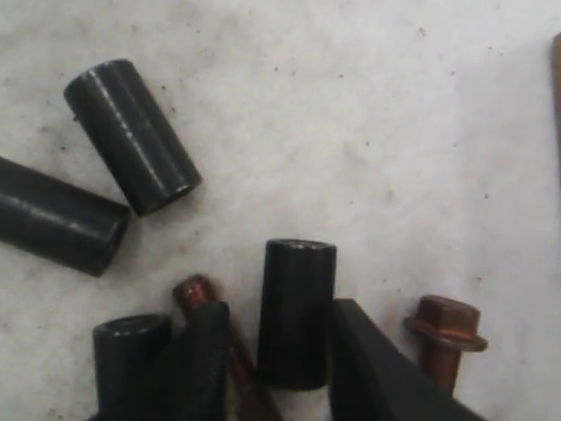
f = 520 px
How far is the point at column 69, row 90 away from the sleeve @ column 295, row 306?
71 mm.
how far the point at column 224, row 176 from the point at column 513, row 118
82 mm.
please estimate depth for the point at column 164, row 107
132 mm.
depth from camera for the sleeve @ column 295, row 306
122 mm.
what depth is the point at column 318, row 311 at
124 mm.
